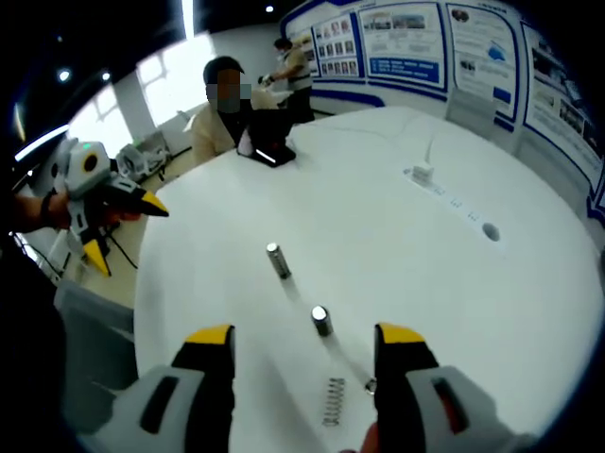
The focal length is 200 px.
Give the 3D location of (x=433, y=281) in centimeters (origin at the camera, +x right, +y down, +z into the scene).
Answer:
(15.5, 5.8, 20.0)

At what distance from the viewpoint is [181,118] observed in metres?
2.934

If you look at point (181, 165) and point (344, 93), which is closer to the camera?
point (344, 93)

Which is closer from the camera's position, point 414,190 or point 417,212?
point 417,212

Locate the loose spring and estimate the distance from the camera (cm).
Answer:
[333,400], 13.7 cm

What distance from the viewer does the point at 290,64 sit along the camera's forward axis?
1.445 m

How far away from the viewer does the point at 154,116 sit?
8.430ft

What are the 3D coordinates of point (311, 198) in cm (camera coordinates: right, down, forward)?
(1.0, -6.2, 34.2)

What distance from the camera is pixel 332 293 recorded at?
21.8 centimetres

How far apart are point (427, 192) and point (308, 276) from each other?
0.866 ft

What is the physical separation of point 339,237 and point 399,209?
11.3 cm

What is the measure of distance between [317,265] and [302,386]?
0.147m

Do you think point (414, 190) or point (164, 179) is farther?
point (164, 179)

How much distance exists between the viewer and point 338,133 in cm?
54.6

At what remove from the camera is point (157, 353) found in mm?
180

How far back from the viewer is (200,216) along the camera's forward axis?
368mm

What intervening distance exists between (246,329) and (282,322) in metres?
0.044

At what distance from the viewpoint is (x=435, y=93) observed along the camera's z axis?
4.281 ft
